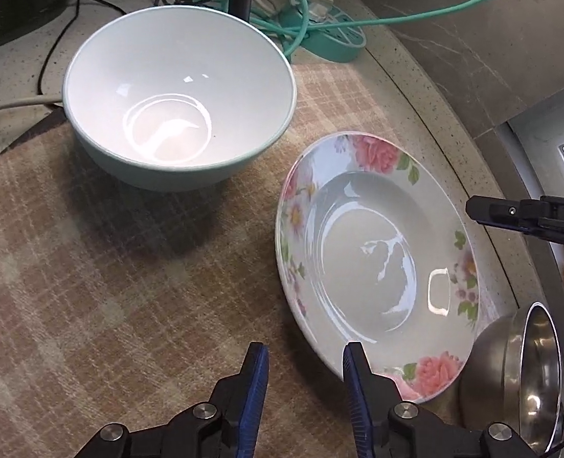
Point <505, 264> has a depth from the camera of 15.0 in.
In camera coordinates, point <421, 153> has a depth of 14.4 in.
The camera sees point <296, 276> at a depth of 5.9 in.
